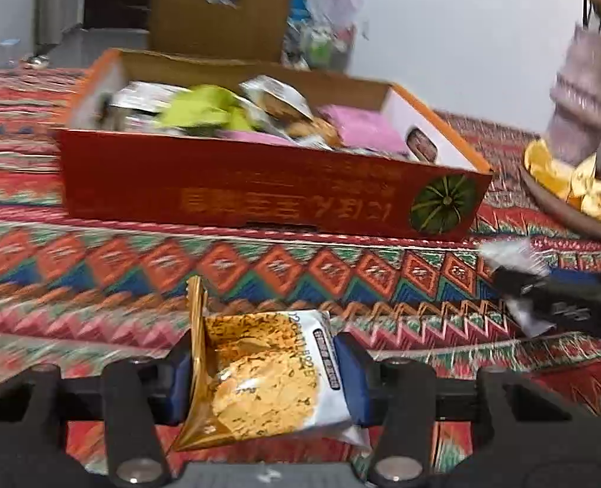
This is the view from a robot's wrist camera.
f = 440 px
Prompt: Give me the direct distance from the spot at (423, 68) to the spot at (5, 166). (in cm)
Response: approx. 134.6 cm

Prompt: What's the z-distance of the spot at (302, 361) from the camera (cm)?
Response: approx. 13.4 cm

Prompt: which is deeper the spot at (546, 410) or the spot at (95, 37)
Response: the spot at (95, 37)

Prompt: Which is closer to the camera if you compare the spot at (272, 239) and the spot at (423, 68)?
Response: the spot at (272, 239)

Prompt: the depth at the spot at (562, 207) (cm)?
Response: approx. 43.6 cm

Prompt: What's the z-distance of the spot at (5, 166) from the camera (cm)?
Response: approx. 31.9 cm

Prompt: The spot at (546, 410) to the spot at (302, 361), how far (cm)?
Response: approx. 7.6 cm

